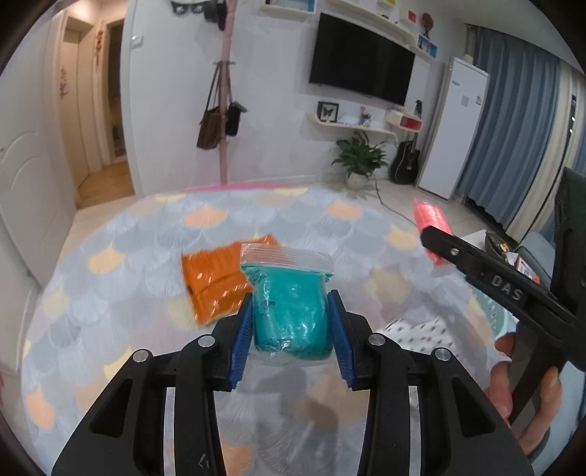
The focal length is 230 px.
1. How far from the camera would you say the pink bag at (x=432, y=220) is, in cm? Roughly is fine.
17 centimeters
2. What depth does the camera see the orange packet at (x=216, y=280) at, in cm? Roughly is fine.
20 centimeters
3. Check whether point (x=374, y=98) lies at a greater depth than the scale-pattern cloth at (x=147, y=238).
Yes
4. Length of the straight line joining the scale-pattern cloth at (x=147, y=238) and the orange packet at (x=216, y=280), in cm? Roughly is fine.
13 centimeters
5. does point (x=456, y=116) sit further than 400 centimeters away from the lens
No
